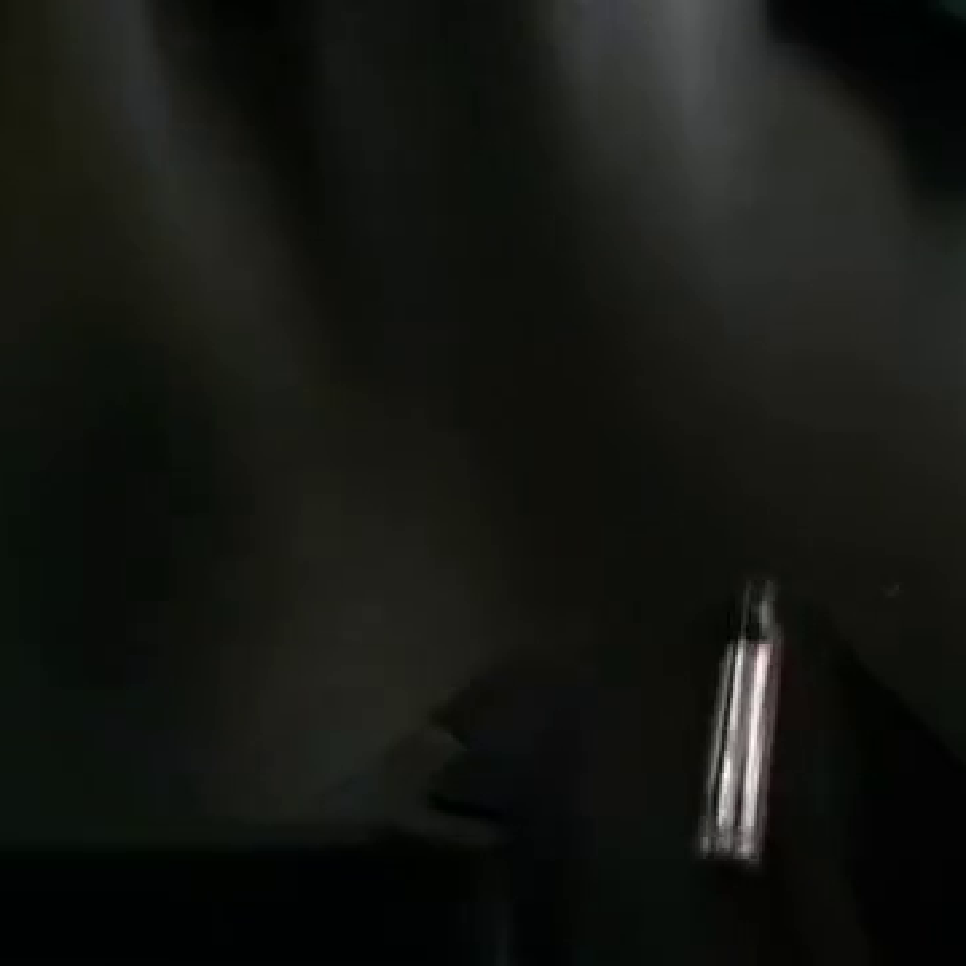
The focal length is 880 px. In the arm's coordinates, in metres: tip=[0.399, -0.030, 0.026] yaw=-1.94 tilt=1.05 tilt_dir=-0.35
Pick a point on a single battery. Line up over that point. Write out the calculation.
Single battery: at (741, 723)
Going straight down, the gripper lands at: (684, 747)
Offset right in the image ≈ 0.009 m
Offset up in the image ≈ 0.002 m
Image right, in the arm's axes = (cos(yaw), sin(yaw)) = (cos(-1.94), sin(-1.94)) = (-0.361, -0.933)
Image up, in the arm's axes = (-sin(yaw), cos(yaw)) = (0.933, -0.361)
Move = offset right · image right + offset up · image up = 0.009 · (-0.361, -0.933) + 0.002 · (0.933, -0.361) = (-0.001, -0.009) m
Target = tip + move = (0.399, -0.030) + (-0.001, -0.009) = (0.398, -0.039) m
Length of the move = √((-0.001)² + (-0.009)²) = 0.009 m
Lined up before moving (within 0.02 m)? 0.009 < 0.02, so yes
